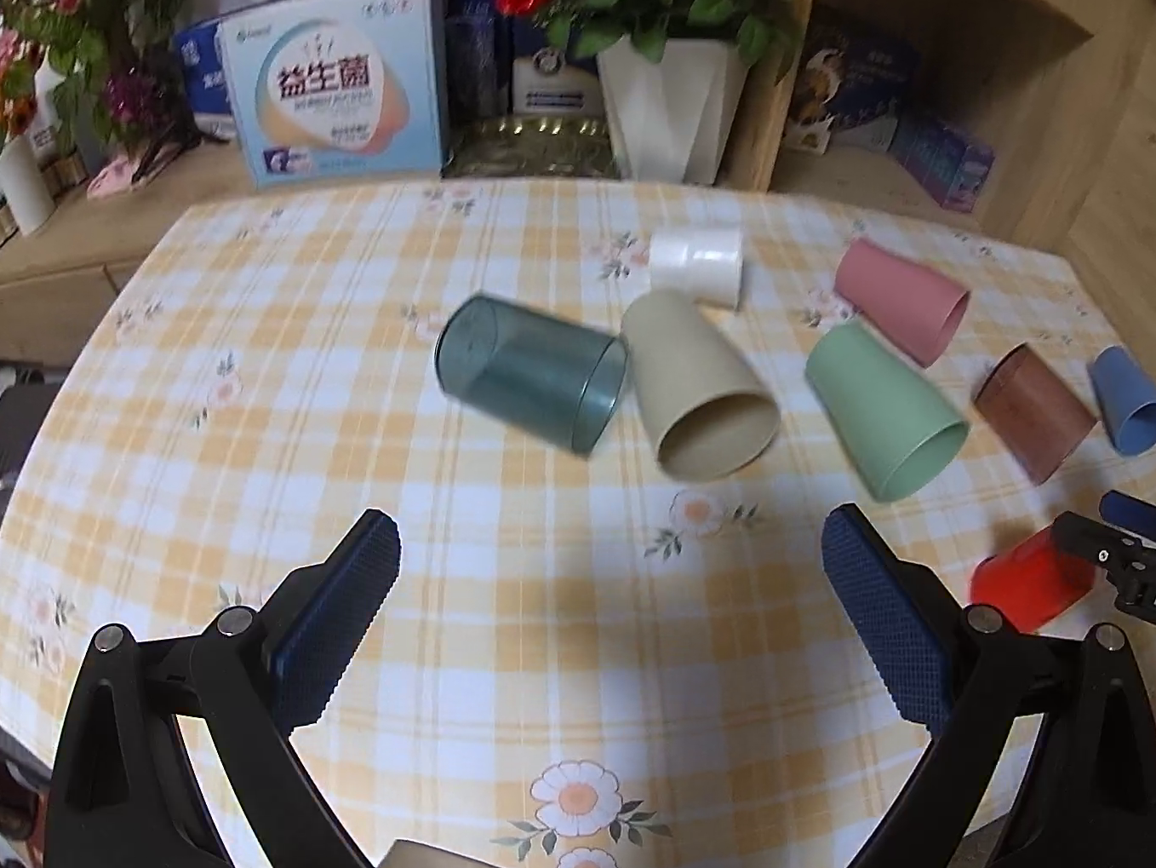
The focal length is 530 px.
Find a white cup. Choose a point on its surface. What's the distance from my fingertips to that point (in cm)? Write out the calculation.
Where the fingertips would meet: pixel (607, 496), depth ≈ 13.1 cm
White cup: pixel (698, 264), depth ≈ 36.0 cm
Ahead = object depth − fingertip depth = 36.0 − 13.1 = 22.9 cm
Right of the fingertips ≈ 6.3 cm
Down from the fingertips ≈ -10.2 cm
Straight-line distance = √(ahead² + right² + down²) = √(22.9² + 6.3² + (-10.2)²) = 25.8 cm
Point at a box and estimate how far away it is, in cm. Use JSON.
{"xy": [334, 80], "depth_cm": 47.6}
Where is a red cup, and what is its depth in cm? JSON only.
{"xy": [901, 296], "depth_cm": 35.5}
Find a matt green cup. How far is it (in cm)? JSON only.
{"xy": [897, 426], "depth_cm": 25.5}
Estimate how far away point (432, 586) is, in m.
0.23
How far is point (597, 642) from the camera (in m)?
0.22
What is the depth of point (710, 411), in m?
0.31
